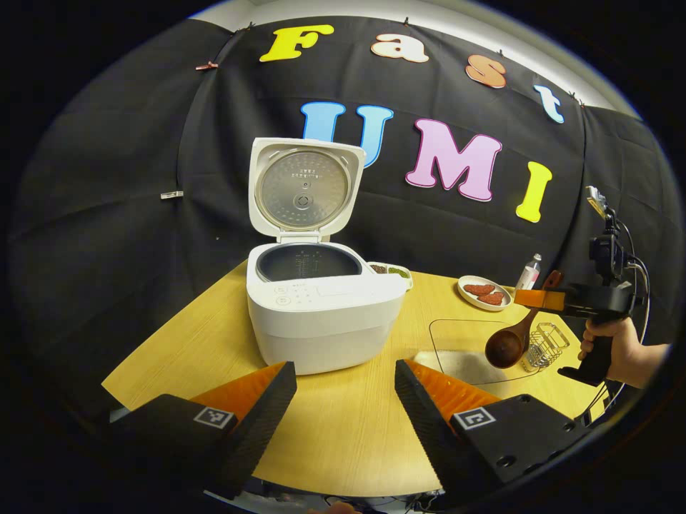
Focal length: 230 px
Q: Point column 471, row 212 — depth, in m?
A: 0.772 meters
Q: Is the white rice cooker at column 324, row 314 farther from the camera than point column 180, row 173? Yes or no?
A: no
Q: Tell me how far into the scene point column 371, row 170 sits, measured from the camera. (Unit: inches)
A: 29.8 inches
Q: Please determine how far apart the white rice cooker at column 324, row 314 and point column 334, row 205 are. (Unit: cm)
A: 32.8 centimeters
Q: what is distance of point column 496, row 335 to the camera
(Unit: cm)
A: 28.4 centimeters
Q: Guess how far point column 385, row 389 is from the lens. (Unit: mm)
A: 325 millimeters
